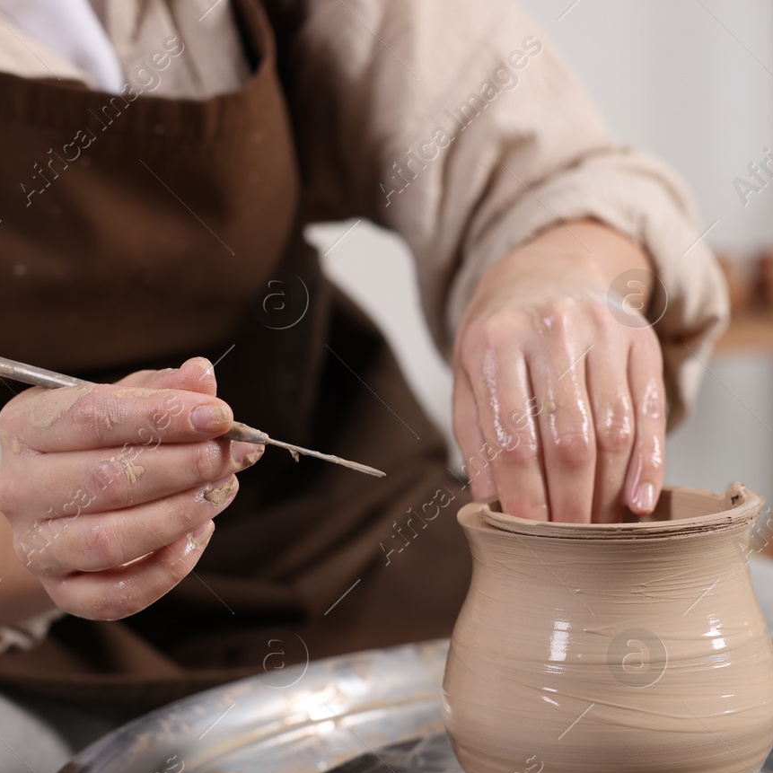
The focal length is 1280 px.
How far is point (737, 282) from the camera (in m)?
2.686
